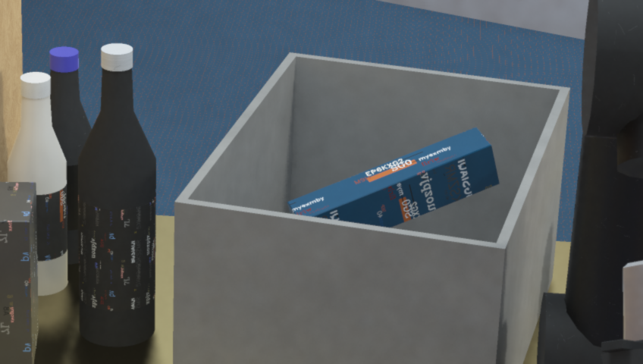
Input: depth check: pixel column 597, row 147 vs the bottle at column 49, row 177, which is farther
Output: bottle at column 49, row 177
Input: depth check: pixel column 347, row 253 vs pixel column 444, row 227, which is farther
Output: pixel column 444, row 227
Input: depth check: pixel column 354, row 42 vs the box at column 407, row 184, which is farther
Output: pixel column 354, row 42
